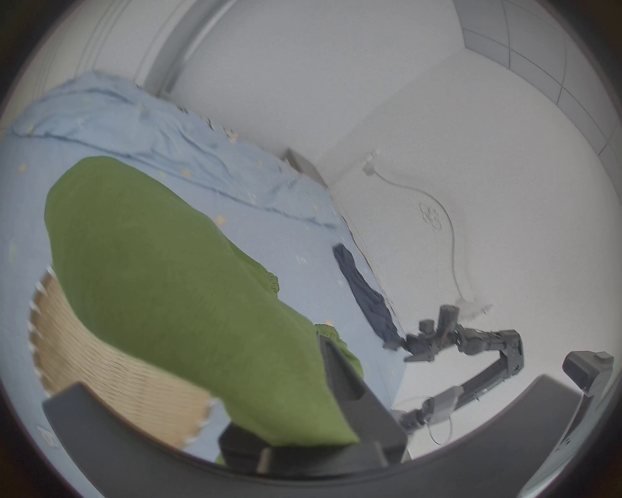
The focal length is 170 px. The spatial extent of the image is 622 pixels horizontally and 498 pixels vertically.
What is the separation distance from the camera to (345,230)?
1232 mm

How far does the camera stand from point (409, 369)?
73.6 centimetres

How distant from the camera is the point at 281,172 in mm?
755

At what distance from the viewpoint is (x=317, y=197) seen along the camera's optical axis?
3.070 feet

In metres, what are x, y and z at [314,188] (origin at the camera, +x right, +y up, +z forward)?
(0.022, 0.370, 0.986)

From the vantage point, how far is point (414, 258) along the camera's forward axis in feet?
3.322

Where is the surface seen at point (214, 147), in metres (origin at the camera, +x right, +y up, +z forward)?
(-0.355, 0.372, 0.505)

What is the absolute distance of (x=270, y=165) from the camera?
0.716 m

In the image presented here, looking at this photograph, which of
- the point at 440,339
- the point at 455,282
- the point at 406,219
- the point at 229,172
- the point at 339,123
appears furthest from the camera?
the point at 339,123

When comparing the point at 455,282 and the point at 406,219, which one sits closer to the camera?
the point at 455,282

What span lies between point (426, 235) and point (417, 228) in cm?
8.1

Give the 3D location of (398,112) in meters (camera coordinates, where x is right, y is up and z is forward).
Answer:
(0.827, 1.288, 1.191)

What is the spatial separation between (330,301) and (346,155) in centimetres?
146.2

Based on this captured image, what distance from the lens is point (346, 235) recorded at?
3.868 feet

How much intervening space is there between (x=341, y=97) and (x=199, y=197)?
1.588 m

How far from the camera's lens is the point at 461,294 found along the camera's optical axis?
0.798m

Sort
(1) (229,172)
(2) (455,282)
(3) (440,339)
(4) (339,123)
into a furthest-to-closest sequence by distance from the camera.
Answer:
(4) (339,123), (2) (455,282), (1) (229,172), (3) (440,339)

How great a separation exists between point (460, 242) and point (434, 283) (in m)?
0.314

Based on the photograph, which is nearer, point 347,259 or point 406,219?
point 347,259

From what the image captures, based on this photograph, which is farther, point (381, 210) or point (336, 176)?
point (336, 176)

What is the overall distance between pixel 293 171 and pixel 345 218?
654mm

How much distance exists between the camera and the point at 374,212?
1.232 meters

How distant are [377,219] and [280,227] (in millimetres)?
861
